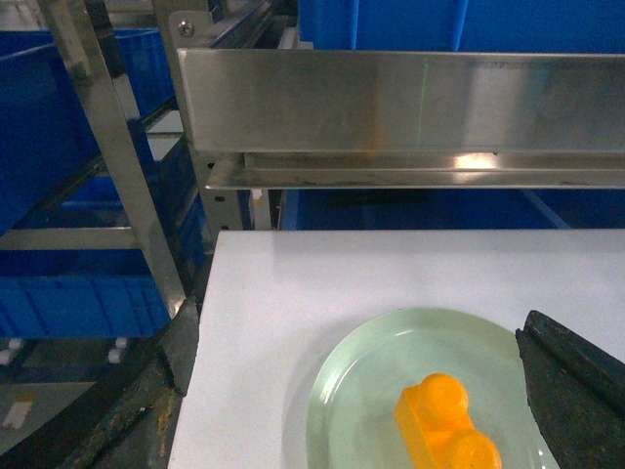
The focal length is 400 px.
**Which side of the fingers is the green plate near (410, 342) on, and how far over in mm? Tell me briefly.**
Should be 60mm to the right.

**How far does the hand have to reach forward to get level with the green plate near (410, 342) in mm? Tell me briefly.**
I'd say 143mm.

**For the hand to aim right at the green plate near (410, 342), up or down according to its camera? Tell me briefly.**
In the picture, down.

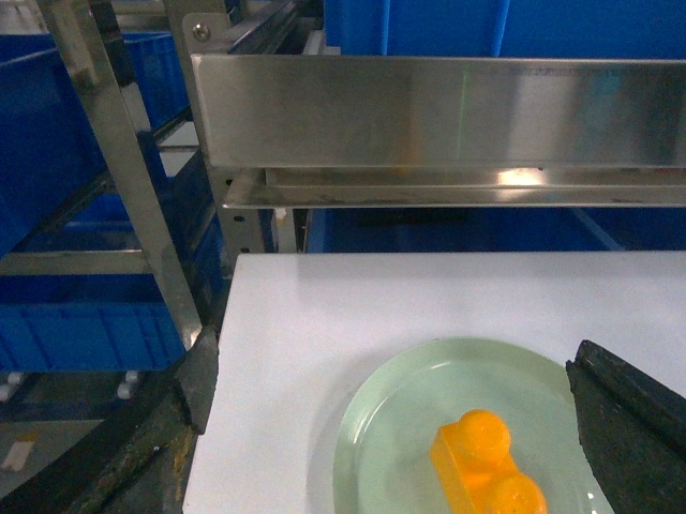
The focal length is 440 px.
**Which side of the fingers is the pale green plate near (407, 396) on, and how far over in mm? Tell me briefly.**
Should be 29mm to the right.

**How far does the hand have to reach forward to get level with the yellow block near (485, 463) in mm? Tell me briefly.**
I'd say 56mm.

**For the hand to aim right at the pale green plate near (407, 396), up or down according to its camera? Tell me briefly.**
In the picture, down.

